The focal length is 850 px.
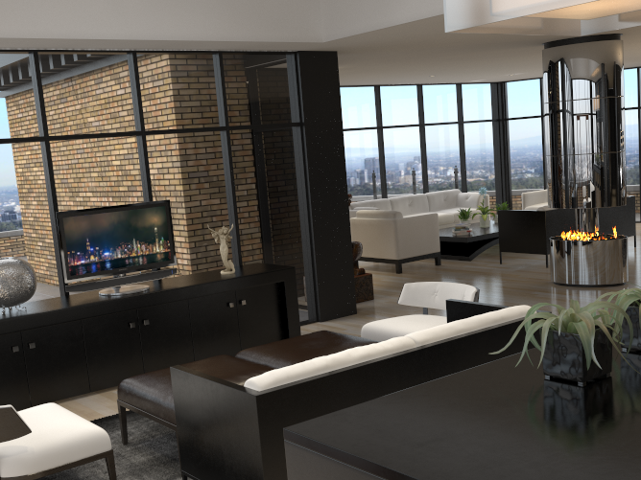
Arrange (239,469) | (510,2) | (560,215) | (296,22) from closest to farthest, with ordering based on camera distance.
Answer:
(510,2) → (239,469) → (296,22) → (560,215)

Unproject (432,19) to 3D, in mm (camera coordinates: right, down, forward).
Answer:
(907, -1784, 6940)

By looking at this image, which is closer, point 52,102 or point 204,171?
point 52,102

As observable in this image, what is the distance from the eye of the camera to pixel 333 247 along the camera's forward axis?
28.8 feet

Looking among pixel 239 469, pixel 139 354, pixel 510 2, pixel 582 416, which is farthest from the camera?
pixel 139 354

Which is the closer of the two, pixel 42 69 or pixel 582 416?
pixel 582 416

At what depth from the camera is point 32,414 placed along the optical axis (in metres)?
4.68

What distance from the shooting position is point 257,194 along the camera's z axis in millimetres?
8318

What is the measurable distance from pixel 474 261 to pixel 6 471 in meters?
8.82

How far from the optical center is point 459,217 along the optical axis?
1299 centimetres

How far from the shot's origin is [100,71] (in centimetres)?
733

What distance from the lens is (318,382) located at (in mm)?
3851

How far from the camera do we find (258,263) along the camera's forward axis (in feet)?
26.4

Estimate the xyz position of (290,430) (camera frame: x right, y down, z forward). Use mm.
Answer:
(-79, 498, 2187)

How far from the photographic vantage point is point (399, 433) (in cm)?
209

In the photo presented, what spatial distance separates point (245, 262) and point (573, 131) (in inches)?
154

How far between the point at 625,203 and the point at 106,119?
18.3ft

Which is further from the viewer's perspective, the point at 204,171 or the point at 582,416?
the point at 204,171

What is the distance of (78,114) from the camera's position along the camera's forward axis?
7224mm

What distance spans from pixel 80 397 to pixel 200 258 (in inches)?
73.3

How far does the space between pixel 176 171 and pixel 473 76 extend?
7.57 meters

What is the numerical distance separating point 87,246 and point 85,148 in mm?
959

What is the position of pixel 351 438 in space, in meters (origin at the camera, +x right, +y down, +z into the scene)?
(0.08, 0.50, 2.09)
